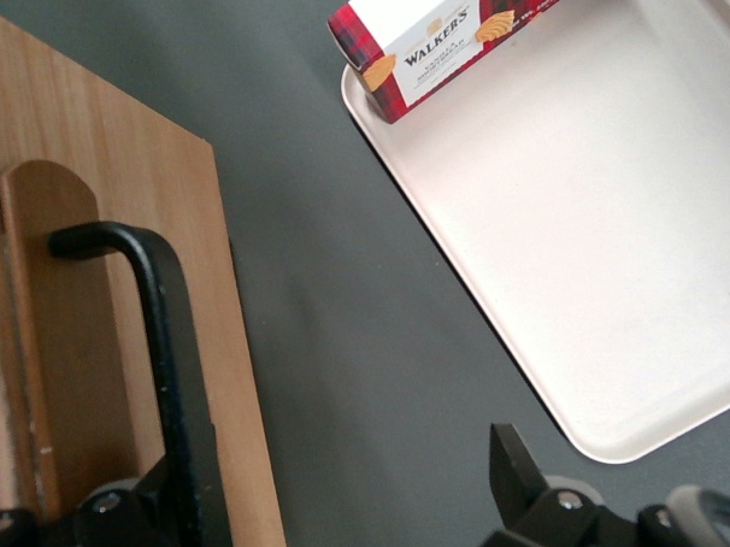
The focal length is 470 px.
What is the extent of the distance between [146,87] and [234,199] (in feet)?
0.47

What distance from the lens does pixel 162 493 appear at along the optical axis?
0.11 metres

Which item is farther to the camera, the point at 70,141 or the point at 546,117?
the point at 546,117

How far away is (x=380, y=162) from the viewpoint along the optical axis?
15.24 inches

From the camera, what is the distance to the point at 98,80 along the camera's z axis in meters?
0.20

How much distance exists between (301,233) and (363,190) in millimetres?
64

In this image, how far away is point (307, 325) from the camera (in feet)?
1.31

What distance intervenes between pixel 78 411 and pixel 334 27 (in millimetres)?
258

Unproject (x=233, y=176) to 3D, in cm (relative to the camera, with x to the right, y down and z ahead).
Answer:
(-11.8, -8.7, 41.7)

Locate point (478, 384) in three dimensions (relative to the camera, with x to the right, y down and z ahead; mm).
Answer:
(90, 88, 366)

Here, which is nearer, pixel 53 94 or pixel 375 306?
pixel 53 94

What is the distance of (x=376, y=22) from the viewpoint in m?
0.28

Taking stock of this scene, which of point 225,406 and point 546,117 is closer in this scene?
point 225,406

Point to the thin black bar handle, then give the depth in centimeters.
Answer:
(169, 381), 11.7 centimeters

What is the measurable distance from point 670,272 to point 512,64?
0.20 meters

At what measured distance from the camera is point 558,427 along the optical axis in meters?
0.35

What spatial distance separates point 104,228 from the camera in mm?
134

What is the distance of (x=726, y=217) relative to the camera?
32.6 centimetres
